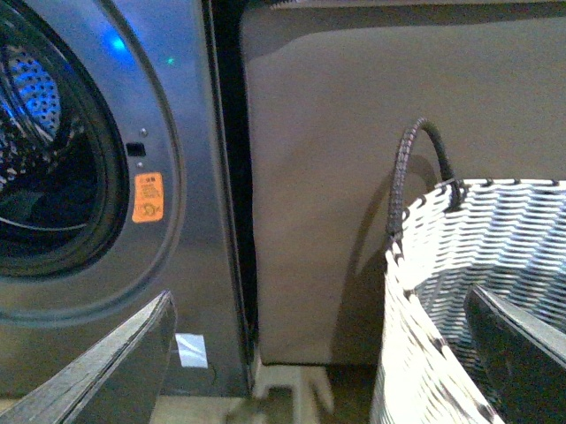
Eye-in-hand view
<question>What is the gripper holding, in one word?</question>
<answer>Nothing</answer>
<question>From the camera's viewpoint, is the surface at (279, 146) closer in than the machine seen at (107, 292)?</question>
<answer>Yes.</answer>
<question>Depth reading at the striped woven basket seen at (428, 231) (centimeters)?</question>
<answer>33.3 centimetres.</answer>
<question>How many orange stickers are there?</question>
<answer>One orange sticker</answer>
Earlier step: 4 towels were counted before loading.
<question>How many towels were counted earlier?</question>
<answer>4 towels</answer>
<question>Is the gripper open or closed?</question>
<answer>The gripper is open.</answer>
